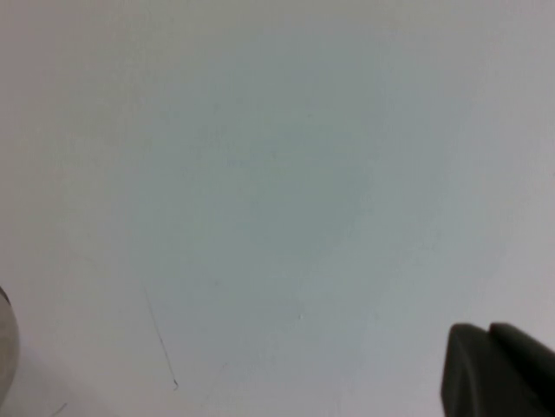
Quick one: depth of point column 174, row 263 (cm)?
Answer: 51.6 cm
what is distance of point column 359, row 361 to the camera
Use cm.
Answer: 53.5 cm
For this image, determine the depth of point column 113, row 76. Use cm.
Answer: 46.1 cm
Depth reading at point column 85, row 232 (cm)?
Answer: 51.2 cm
I need the actual distance from point column 85, row 232 to point column 413, row 262, not the on-screen one. Use cm.
Answer: 31.7 cm
Camera-to-point column 364, row 152 range (cm)?
Answer: 47.4 cm
Given 96 cm, is point column 372, row 234 nearer the camera than that? Reply YES or NO.
Answer: YES
What's the depth to point column 413, row 262 (cm)?
Answer: 50.3 cm
